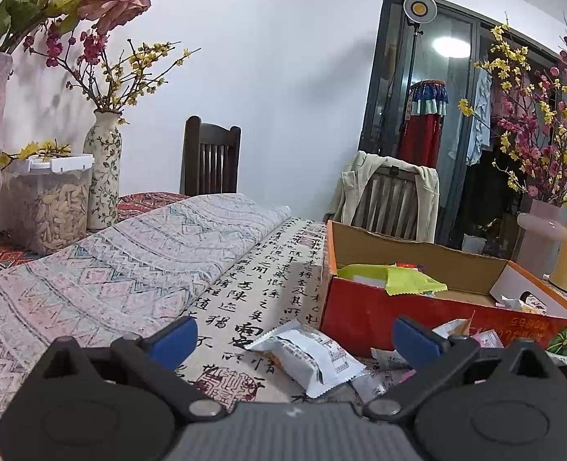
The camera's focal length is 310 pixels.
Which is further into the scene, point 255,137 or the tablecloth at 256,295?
Point 255,137
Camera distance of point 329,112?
1.90 m
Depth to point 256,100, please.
1.44 m
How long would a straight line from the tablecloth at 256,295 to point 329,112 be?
1.81 m
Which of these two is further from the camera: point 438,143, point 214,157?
Point 438,143
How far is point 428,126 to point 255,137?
0.91 m
